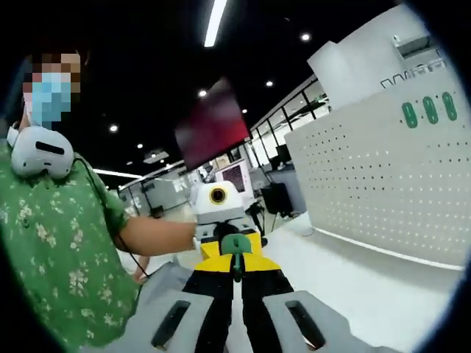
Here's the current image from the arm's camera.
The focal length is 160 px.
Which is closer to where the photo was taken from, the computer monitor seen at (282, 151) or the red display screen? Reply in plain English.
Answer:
The red display screen, by the look of it.
